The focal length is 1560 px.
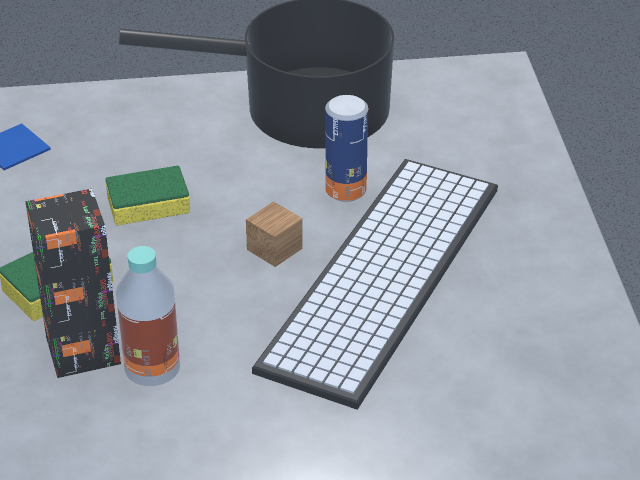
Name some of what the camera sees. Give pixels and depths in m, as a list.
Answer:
- tile [19,146]: 2.085 m
- cube [274,234]: 1.871 m

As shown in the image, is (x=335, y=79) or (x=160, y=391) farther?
(x=335, y=79)

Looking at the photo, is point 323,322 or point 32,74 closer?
point 323,322

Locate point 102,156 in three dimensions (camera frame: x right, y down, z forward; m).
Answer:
(-0.289, -0.111, 2.074)

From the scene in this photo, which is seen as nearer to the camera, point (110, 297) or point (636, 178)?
point (110, 297)

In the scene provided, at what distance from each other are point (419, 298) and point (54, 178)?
0.527 m

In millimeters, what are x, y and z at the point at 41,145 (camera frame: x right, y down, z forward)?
(-372, -126, 2087)

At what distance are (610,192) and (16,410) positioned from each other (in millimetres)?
1837

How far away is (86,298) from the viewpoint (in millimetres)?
1692

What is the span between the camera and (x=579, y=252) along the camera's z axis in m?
1.920

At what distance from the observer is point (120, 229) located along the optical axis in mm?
1956

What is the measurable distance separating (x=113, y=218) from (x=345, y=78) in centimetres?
34.9

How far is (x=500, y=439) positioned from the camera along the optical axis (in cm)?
167.9

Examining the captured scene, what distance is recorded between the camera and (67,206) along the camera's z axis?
5.462 feet

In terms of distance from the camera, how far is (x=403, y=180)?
78.94 inches

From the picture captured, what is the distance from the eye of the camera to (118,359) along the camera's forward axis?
1.762m

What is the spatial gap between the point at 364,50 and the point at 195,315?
543 mm

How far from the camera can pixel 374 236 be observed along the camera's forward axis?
1.918 m
